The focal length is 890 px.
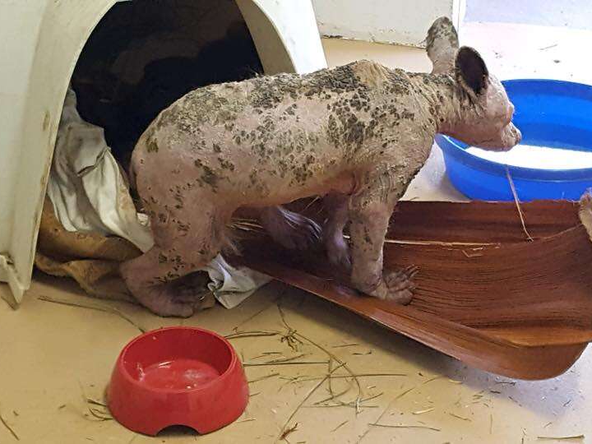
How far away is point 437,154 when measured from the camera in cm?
308

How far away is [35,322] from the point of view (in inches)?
84.3

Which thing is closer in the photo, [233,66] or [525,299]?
[525,299]

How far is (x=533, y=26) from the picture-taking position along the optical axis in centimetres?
431

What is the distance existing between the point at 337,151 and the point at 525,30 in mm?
2627

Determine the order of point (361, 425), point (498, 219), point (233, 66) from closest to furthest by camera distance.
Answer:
point (361, 425) → point (498, 219) → point (233, 66)

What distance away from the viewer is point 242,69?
2.75 metres

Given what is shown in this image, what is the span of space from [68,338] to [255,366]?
0.45 meters

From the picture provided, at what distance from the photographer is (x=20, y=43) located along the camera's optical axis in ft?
6.85

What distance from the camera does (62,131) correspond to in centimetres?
234

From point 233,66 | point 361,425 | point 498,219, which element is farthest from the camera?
point 233,66

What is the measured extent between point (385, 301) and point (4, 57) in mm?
1066

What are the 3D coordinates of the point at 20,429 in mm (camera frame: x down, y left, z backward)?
(427, 565, -1824)

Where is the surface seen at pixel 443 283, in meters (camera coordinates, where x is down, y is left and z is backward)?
(0.15, -0.36, -2.16)

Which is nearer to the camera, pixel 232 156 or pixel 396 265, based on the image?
pixel 232 156

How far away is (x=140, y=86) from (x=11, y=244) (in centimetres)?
84

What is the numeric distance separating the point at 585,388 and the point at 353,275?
0.58 meters

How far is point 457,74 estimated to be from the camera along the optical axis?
6.79 feet

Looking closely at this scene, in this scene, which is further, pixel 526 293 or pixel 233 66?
pixel 233 66

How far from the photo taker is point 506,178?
2534mm

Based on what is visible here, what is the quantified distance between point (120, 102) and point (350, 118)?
43.9 inches

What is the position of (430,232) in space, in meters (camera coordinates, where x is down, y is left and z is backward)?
(0.03, -0.35, -2.30)

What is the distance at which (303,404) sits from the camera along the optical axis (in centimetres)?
191
